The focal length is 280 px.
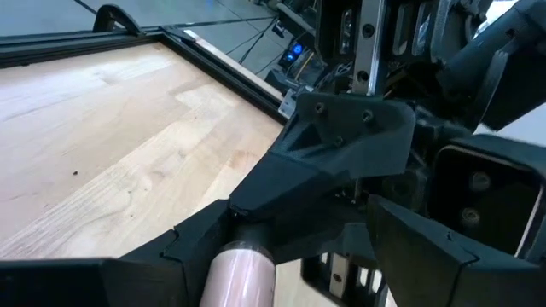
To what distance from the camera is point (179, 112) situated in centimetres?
41.6

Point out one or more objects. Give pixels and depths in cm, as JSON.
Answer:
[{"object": "pale pink nail polish bottle", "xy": [241, 275], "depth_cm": 7.2}]

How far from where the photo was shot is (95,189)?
0.827 feet

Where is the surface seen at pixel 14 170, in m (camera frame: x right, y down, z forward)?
(-0.215, 0.011, 0.225)

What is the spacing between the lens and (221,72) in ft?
1.90

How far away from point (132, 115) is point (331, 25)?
0.30 meters

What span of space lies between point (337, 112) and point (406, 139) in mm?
32

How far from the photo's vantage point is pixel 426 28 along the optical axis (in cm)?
11.9

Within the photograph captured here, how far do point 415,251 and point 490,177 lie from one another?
7.1cm

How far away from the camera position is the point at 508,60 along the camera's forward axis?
153 millimetres

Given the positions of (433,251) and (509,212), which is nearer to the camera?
(433,251)

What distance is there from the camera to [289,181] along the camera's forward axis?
10.5 centimetres

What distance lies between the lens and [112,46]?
435 mm

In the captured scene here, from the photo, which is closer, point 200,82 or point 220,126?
point 220,126

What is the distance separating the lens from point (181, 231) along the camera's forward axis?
74 millimetres

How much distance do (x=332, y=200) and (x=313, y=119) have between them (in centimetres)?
4.2

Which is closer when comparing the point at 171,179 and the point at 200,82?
the point at 171,179

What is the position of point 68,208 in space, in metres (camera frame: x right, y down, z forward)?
(-0.171, 0.043, 0.226)
